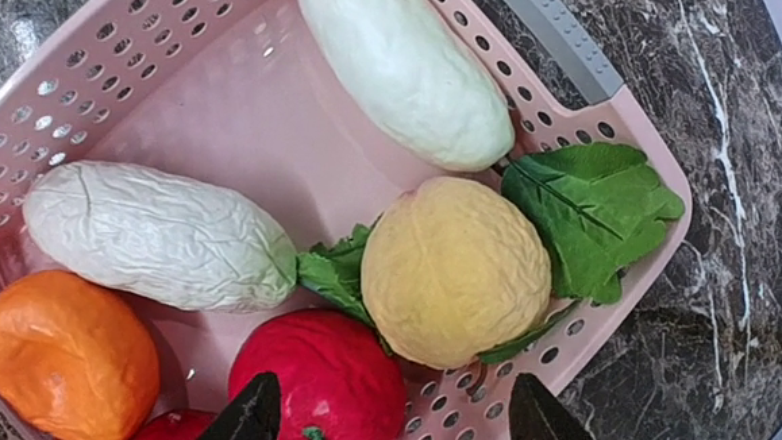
With y measured upward from the image's bottom edge, which of the yellow ball or the grey handle comes first when sorting by y descending?
[a] the grey handle
[b] the yellow ball

a

Rotating the picture 90 degrees counterclockwise, which would sit farther left, the grey handle or the orange seen at (66,358)?
[a] the orange
[b] the grey handle

b

If the photo were cut vertically halfway between the orange seen at (66,358) and the yellow ball, would the yellow ball be on the left or right piece?
[a] left
[b] right

b

Someone behind the camera is looking at the grey handle. Which way should they turn their head to see the orange seen at (66,358), left or right?
[a] right
[b] left

b

